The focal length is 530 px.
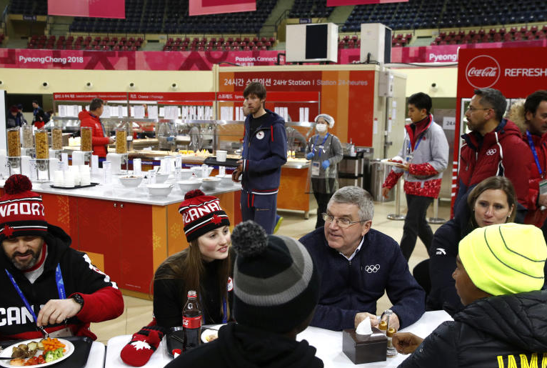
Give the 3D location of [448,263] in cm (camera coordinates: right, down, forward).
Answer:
(87, 40, 266)

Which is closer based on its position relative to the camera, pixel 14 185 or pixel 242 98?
pixel 14 185

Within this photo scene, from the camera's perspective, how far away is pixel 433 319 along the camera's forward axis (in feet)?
7.62

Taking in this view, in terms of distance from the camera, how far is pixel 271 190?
187 inches

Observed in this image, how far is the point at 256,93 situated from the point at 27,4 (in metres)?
20.2

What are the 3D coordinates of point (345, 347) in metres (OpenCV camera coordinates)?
(0.26, 0.60, 1.93)

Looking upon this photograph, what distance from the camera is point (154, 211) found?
4287 millimetres

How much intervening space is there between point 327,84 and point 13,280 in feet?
24.2

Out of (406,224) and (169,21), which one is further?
(169,21)

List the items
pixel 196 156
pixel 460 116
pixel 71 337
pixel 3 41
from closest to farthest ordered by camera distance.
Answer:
pixel 71 337 → pixel 460 116 → pixel 196 156 → pixel 3 41

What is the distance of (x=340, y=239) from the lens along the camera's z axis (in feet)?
7.88

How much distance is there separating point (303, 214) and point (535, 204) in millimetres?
4600

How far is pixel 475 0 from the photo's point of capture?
1852 cm

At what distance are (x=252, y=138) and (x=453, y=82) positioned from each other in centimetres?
915

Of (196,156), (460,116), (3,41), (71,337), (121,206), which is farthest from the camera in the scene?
(3,41)

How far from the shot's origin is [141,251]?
14.3 feet

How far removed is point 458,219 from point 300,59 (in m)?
6.77

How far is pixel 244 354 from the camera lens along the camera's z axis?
2.92 ft

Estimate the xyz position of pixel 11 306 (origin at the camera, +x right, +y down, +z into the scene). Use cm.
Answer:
(-106, 50, 211)

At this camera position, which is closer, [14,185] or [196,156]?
[14,185]

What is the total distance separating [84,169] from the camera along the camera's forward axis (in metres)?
4.97

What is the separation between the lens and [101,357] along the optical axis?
1.85 metres

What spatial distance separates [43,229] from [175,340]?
0.72m
